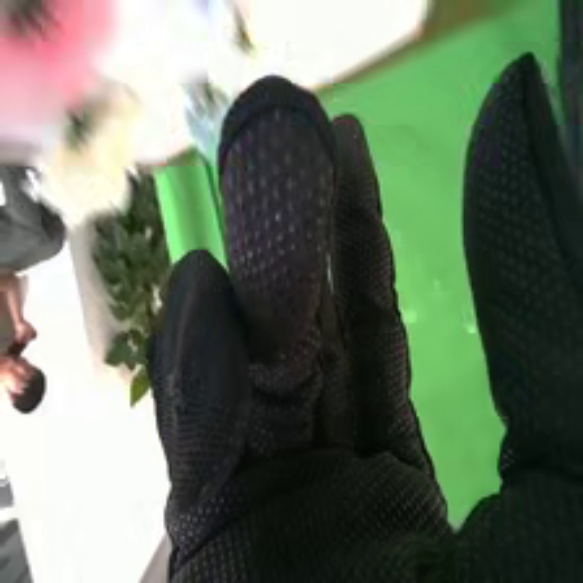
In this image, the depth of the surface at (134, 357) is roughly nine feet.
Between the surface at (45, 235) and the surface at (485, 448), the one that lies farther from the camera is the surface at (45, 235).
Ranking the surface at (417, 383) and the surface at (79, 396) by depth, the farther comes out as the surface at (79, 396).
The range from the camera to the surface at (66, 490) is eight feet.
